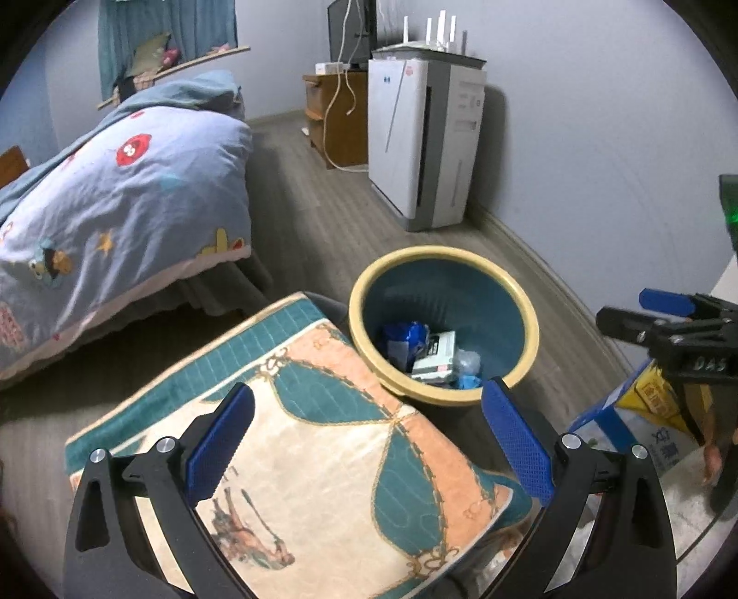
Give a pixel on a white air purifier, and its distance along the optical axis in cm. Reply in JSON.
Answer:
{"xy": [425, 138], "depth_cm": 69.0}

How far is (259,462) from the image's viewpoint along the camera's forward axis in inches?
10.26

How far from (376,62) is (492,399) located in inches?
40.74

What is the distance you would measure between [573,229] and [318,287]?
28.18 inches

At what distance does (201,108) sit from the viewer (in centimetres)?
42.9

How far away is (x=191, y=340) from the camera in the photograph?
2.068ft

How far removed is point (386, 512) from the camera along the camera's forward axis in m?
0.229

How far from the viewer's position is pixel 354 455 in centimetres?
27.1

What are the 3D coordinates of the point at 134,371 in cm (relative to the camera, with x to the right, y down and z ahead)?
(-63.3, 18.0, 55.4)

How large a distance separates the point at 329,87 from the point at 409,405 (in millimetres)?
1310

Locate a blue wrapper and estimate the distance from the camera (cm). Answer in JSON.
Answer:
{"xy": [406, 338], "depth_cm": 47.7}

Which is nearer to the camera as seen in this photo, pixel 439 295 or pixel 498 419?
pixel 498 419

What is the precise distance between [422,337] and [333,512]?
32.6cm

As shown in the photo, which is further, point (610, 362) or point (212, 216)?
point (610, 362)

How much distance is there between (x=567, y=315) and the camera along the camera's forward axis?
67.5cm

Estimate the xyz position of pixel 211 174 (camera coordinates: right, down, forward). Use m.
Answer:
(-0.231, -0.189, 0.337)

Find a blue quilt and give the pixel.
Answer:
(115, 194)

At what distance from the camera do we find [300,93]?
2.202 meters

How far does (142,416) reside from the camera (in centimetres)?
27.1

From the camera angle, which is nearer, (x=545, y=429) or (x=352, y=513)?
(x=545, y=429)
